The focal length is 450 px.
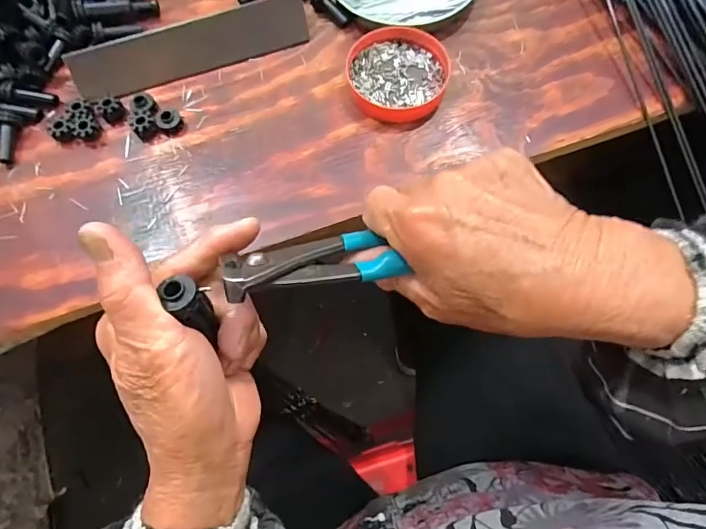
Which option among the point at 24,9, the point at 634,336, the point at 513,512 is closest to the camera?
the point at 634,336

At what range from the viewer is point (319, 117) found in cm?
36.2

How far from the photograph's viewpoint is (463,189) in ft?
0.653

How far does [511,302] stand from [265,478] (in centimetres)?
46.1

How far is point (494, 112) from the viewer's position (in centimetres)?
36.4

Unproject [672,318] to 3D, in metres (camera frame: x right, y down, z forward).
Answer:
(0.128, 0.022, 0.182)

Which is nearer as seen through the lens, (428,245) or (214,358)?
(428,245)

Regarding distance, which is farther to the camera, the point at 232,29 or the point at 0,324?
the point at 232,29

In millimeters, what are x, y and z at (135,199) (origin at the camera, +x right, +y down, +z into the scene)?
(-162, -49, 339)

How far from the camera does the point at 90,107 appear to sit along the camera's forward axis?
35.7cm

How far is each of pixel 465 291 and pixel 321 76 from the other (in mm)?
260

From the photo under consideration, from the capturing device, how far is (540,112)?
1.189 ft

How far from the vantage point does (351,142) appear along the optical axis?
0.353 meters

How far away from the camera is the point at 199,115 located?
1.188 feet

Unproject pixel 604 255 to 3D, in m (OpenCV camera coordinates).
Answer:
(0.104, -0.004, 0.187)

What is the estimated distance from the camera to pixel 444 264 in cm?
19.4

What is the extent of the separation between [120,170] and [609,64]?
1.318 feet

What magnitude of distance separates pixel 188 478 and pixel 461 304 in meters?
0.146

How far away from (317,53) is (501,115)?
0.530 ft

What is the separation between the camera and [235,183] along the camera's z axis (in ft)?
1.129

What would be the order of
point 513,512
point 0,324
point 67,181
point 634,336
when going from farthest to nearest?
point 67,181, point 0,324, point 513,512, point 634,336

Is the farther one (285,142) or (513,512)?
(285,142)

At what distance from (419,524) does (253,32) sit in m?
0.391
